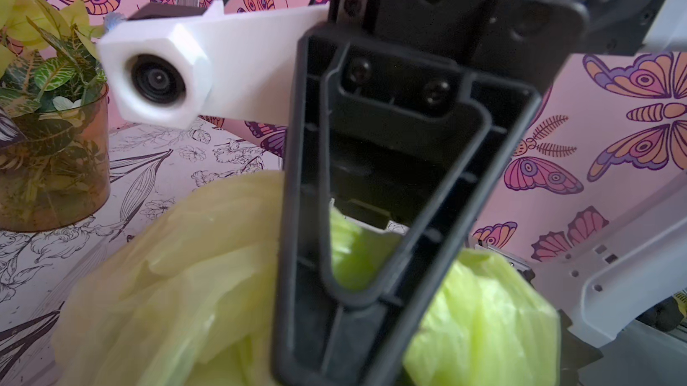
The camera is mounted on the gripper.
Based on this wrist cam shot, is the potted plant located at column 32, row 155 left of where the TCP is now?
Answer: yes
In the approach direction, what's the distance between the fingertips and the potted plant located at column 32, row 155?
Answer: 232 mm
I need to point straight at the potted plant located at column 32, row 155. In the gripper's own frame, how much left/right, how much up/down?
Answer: left: 318 mm / down: 53 mm
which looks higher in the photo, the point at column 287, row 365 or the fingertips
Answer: the fingertips
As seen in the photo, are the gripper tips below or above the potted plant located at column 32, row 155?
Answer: below
